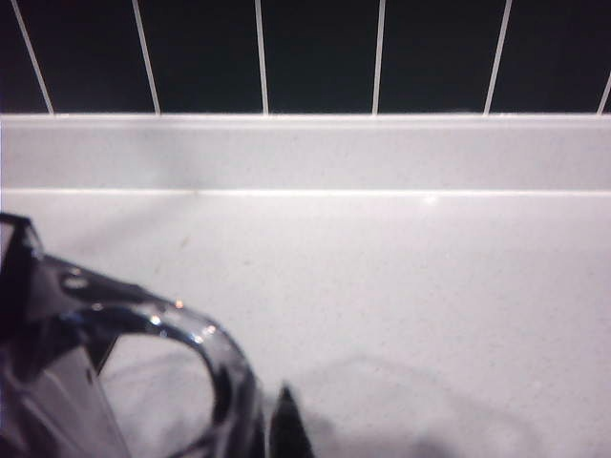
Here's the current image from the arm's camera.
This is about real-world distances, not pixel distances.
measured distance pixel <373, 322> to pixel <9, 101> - 29.9 centimeters
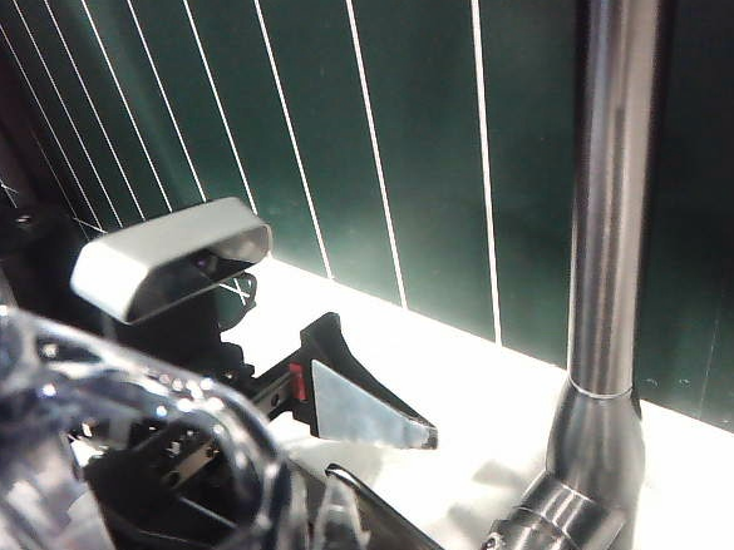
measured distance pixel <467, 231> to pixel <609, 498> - 15.8 centimeters
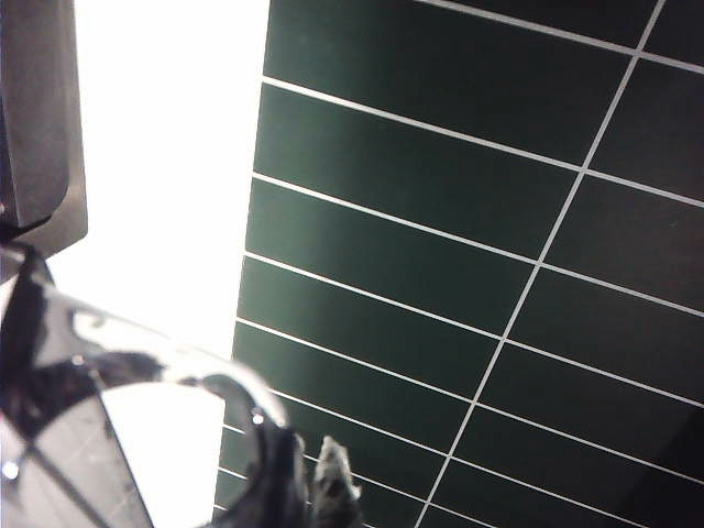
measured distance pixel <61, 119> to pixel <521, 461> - 47.1 centimeters
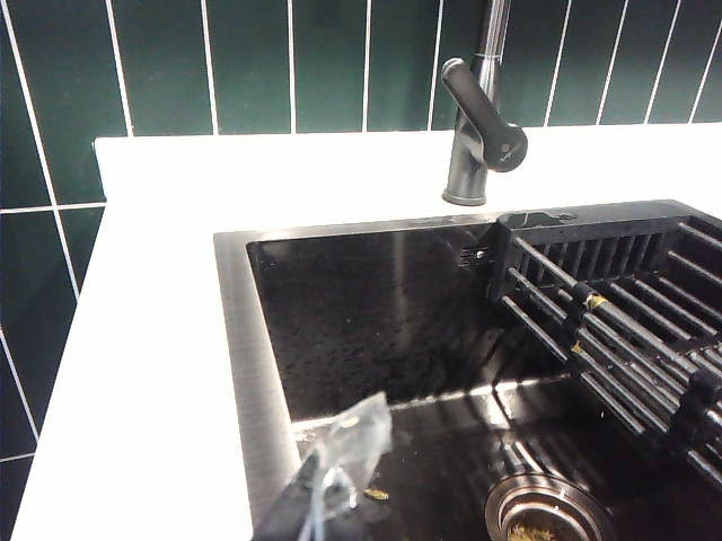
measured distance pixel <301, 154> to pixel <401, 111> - 11.9 centimeters
